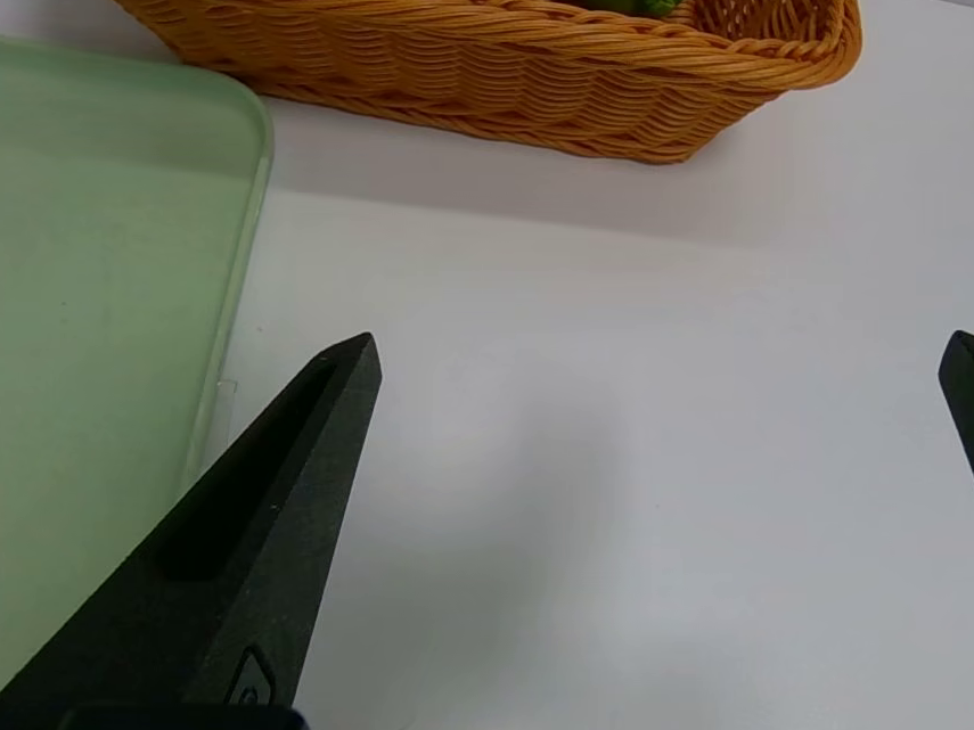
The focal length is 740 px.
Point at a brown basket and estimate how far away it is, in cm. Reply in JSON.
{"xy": [453, 51], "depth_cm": 26.6}
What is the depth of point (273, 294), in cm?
27.5
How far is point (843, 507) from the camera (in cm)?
28.4
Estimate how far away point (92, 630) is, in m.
0.07
